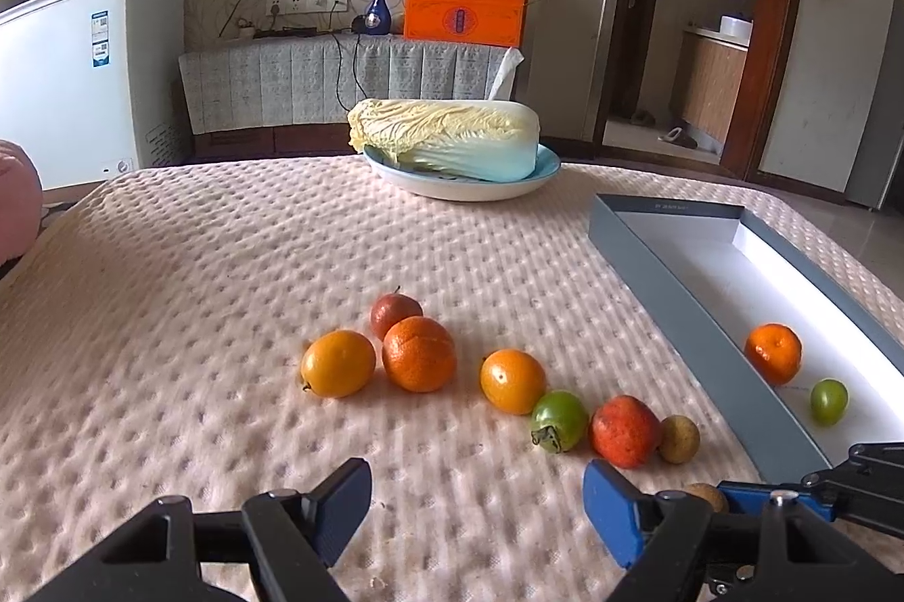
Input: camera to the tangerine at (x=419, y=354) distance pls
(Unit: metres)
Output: roughly 0.25 m
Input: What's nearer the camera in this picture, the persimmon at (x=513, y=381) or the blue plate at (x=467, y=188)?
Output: the persimmon
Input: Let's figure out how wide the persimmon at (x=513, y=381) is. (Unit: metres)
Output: roughly 0.03 m
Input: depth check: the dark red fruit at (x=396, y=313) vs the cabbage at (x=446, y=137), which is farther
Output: the cabbage
